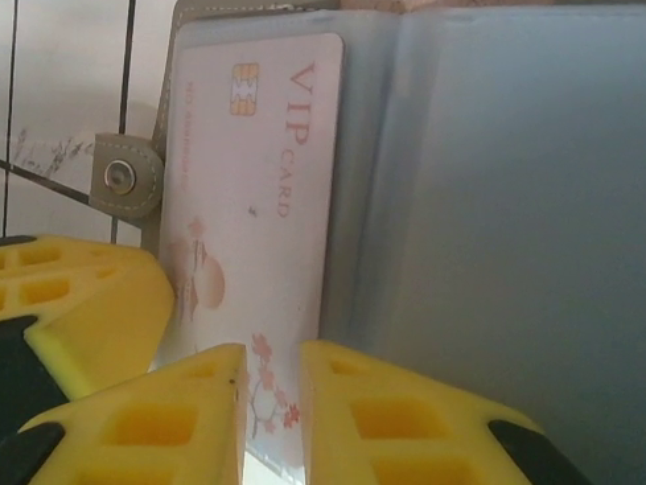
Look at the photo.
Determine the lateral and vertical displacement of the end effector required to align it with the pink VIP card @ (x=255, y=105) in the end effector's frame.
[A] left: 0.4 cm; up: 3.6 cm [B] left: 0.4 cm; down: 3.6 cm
A
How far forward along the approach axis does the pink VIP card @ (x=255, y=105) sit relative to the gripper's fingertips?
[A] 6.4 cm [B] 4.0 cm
B
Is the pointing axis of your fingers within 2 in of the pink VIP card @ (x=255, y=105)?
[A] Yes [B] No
A
